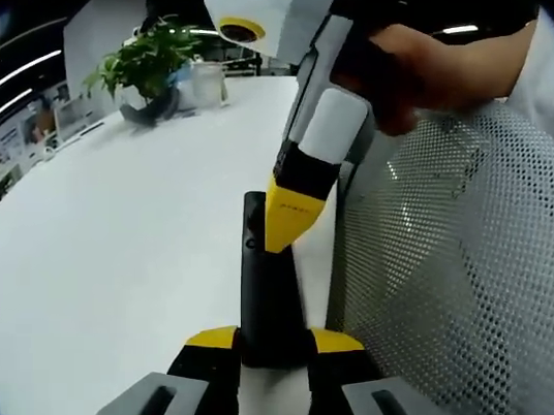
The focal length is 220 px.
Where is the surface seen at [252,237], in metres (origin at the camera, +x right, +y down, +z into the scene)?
(-0.017, 0.022, 0.156)

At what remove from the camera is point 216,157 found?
29.8cm

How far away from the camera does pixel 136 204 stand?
0.22 m

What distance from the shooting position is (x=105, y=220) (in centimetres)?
19.8

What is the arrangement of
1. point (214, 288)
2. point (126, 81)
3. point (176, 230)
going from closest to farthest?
point (214, 288) → point (176, 230) → point (126, 81)

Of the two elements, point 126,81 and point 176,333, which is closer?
point 176,333

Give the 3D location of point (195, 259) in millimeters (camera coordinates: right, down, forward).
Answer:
(-64, 41, 161)

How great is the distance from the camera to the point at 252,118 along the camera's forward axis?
0.45 meters

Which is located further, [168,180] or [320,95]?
[168,180]

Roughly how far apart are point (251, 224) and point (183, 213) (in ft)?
0.28

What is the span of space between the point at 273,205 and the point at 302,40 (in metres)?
0.10

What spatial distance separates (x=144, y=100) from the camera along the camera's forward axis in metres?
0.49

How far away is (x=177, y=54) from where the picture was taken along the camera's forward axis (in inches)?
17.69

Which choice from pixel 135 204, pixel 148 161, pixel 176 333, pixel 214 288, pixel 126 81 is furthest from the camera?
pixel 126 81

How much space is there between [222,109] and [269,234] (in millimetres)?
508

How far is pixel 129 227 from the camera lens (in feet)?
0.62

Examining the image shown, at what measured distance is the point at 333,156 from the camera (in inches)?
3.55

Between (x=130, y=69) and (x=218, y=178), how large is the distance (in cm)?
49.7

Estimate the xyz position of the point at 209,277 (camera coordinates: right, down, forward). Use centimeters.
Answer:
(-5.0, 5.0, 14.9)

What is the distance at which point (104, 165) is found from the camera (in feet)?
1.04

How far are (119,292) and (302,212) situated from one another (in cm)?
15.4

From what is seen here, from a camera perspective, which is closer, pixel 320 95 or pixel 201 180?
pixel 320 95

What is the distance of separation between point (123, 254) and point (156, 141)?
0.952 ft
